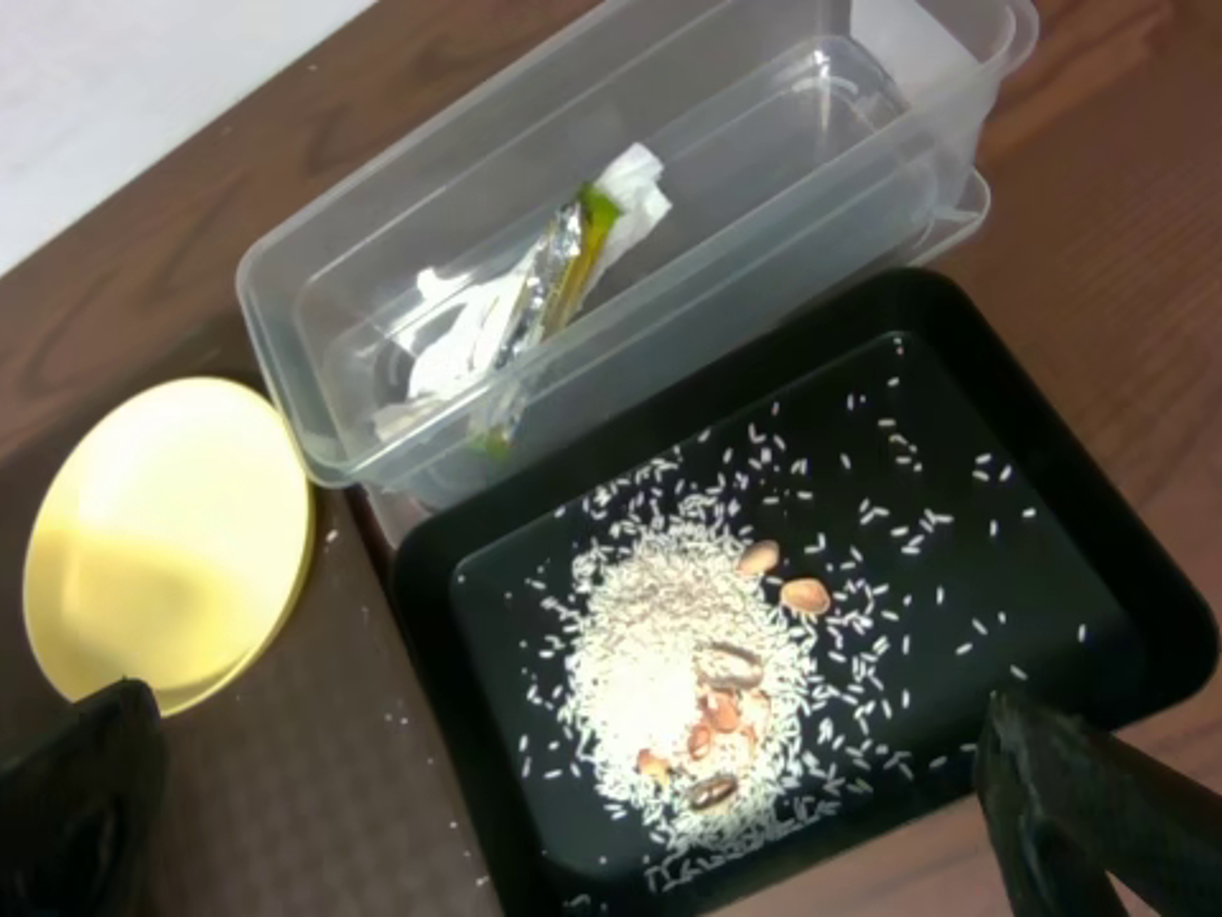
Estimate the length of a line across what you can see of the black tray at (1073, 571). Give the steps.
True size: about 28.0 cm
Opposite edges: (452, 746), (1091, 461)
Size in pixels = sqrt((1091 - 452)^2 + (746 - 461)^2) = 700 px
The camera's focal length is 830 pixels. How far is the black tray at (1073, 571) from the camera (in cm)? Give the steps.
Distance from the camera = focal length * true size / size in pixels = 830 * 28.0 / 700 = 33.2 cm
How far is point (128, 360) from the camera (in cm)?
51.8
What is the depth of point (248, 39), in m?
0.530
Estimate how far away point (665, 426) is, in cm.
37.2
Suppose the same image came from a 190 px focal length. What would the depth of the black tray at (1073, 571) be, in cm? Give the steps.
Distance from the camera = focal length * true size / size in pixels = 190 * 28.0 / 700 = 7.6 cm
